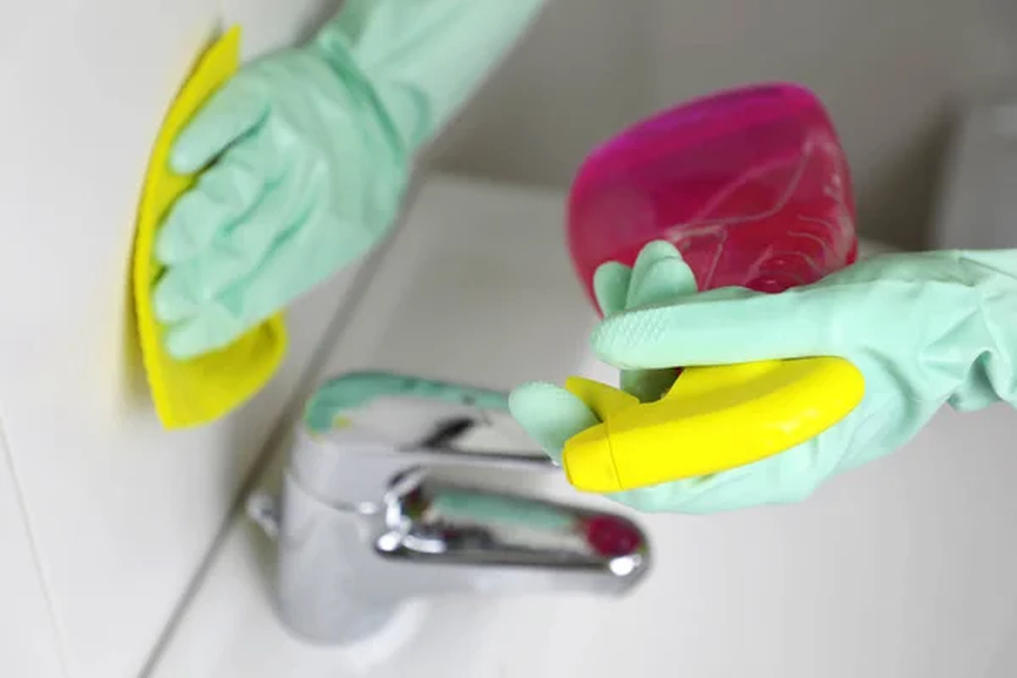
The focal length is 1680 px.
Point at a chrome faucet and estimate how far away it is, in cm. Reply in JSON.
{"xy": [421, 516], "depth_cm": 73.8}
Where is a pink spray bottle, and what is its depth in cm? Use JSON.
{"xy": [728, 234], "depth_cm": 70.4}
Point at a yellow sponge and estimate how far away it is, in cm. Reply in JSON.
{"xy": [255, 346], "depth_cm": 72.9}
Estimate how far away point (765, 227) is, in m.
0.699
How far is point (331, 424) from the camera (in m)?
0.701
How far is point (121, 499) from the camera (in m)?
0.680
